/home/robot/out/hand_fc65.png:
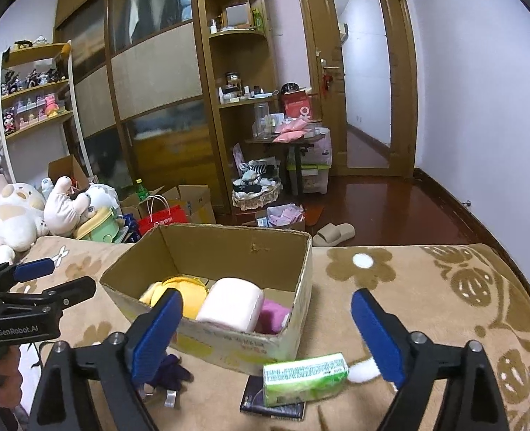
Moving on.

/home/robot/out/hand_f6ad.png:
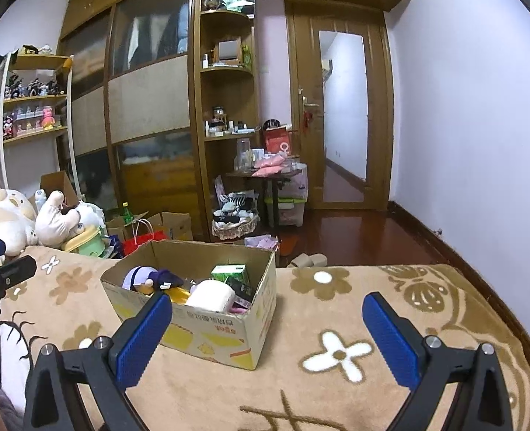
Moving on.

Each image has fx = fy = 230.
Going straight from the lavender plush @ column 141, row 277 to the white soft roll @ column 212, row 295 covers 5 inches.
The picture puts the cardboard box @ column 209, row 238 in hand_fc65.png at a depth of 13 inches.
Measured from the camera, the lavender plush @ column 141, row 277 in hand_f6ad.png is 12 inches away.
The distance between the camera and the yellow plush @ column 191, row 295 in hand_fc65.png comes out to 10 inches.
